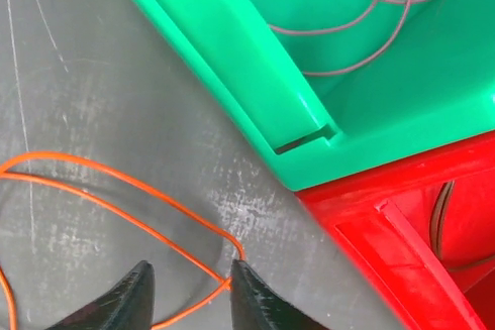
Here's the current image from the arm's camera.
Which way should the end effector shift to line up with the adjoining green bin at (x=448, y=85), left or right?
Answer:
Right
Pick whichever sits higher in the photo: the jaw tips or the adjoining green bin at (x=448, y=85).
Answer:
The adjoining green bin at (x=448, y=85)
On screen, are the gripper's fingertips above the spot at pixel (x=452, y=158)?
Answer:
No
